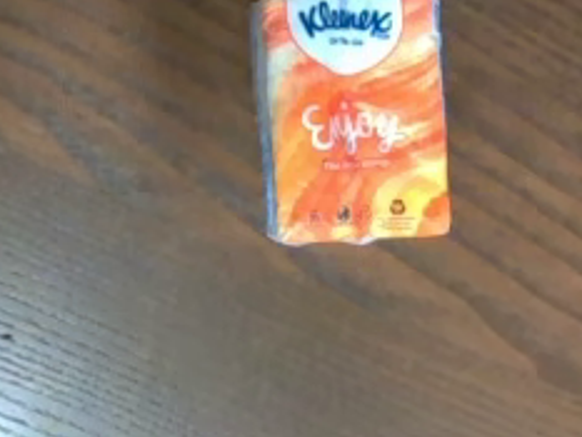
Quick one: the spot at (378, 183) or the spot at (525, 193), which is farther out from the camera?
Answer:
The spot at (525, 193)
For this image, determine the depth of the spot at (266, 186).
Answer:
About 24.7 centimeters
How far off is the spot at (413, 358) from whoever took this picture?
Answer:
About 27.4 centimeters
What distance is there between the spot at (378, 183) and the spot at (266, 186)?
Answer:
About 3.4 centimeters
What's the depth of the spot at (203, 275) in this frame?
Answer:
About 26.0 centimeters
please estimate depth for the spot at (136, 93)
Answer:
About 25.3 centimeters
